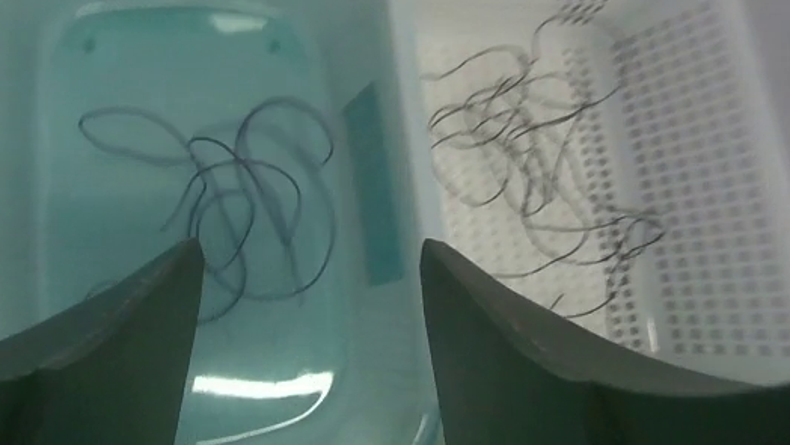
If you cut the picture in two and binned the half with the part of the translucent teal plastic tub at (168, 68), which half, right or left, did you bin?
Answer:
left
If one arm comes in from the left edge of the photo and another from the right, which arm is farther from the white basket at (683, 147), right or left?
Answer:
left
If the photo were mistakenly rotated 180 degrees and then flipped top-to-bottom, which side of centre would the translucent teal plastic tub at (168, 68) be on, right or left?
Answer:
right
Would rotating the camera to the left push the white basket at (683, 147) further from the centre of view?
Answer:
yes
